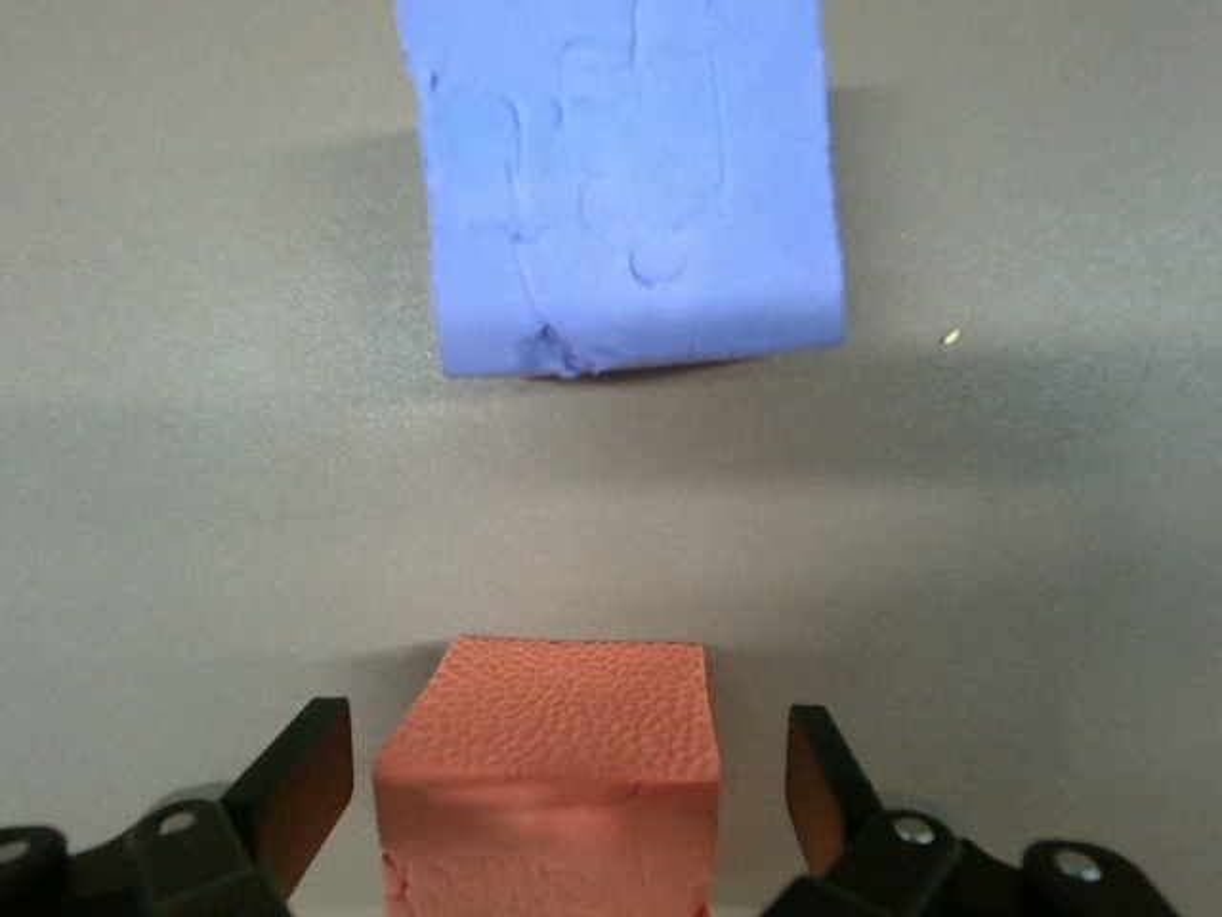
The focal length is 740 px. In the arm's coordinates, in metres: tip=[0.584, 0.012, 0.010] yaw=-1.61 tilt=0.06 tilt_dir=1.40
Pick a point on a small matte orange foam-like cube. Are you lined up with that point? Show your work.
Small matte orange foam-like cube: at (550, 774)
Spot straight below the gripper: (570, 746)
Error right in the image ≈ 0.002 m
Error up in the image ≈ 0.015 m, after correcting for the viewing angle (in raw pixels, the point is below the landing spot)
Image right, in the arm's axes = (cos(yaw), sin(yaw)) = (cos(-1.61), sin(-1.61)) = (-0.039, -0.999)
Image up, in the arm's axes = (-sin(yaw), cos(yaw)) = (0.999, -0.039)
Move = error right × image right + error up × image up = 0.002 × (-0.039, -0.999) + 0.015 × (0.999, -0.039) = (0.015, -0.003) m
Target = tip + move = (0.584, 0.012) + (0.015, -0.003) = (0.599, 0.009) m
Distance to move = √(0.015² + (-0.003)²) = 0.015 m
Lined up (within 0.02 m)? 0.015 < 0.02, so yes
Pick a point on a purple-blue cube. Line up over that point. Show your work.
Purple-blue cube: at (631, 182)
Spot straight below the gripper: (570, 746)
Error right in the image ≈ 0.018 m
Error up in the image ≈ 0.108 m
Image right, in the arm's axes = (cos(yaw), sin(yaw)) = (cos(-1.61), sin(-1.61)) = (-0.039, -0.999)
Image up, in the arm's axes = (-sin(yaw), cos(yaw)) = (0.999, -0.039)
Move = error right × image right + error up × image up = 0.018 × (-0.039, -0.999) + 0.108 × (0.999, -0.039) = (0.107, -0.022) m
Target = tip + move = (0.584, 0.012) + (0.107, -0.022) = (0.691, -0.010) m
Distance to move = √(0.107² + (-0.022)²) = 0.109 m
Lined up before the move (within 0.02 m)? 0.109 ≥ 0.02, so no
